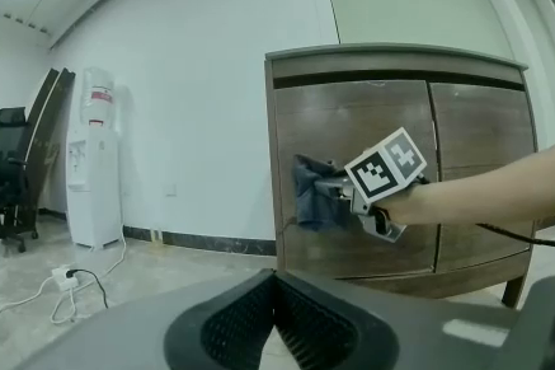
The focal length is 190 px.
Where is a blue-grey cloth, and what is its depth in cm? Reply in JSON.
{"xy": [319, 210], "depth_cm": 36.7}
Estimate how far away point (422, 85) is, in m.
0.341
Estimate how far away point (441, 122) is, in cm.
33.3
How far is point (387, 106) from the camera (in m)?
0.363
